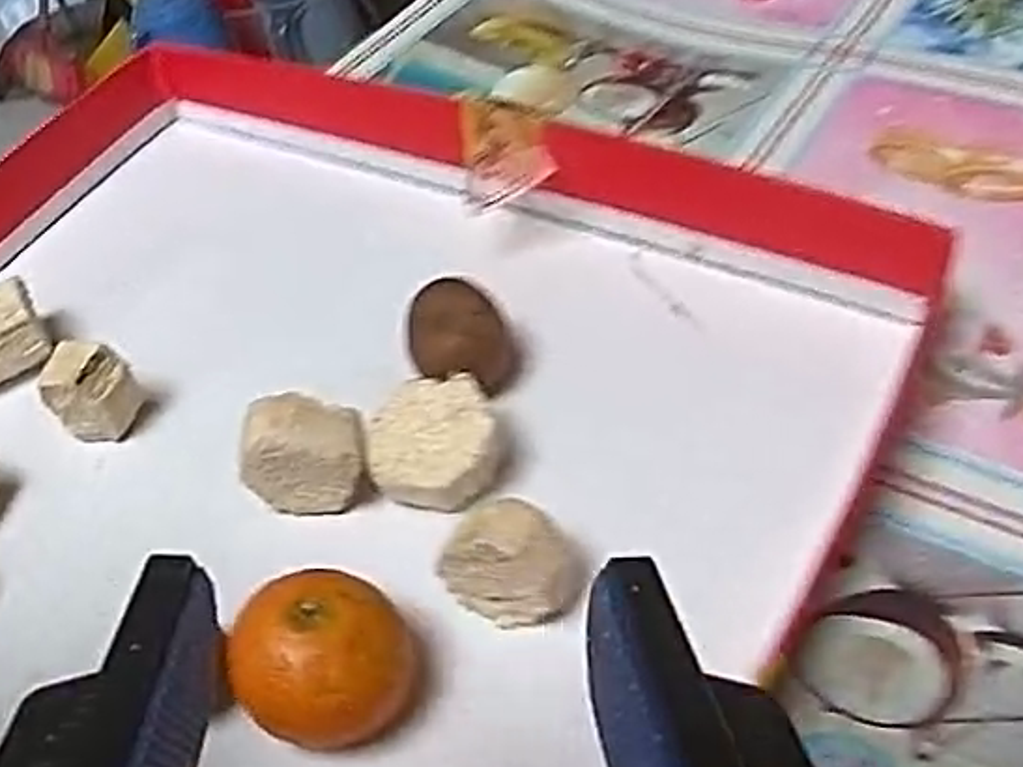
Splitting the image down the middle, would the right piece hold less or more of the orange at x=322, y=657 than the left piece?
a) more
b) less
b
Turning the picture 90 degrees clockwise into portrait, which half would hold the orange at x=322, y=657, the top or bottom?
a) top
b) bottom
a
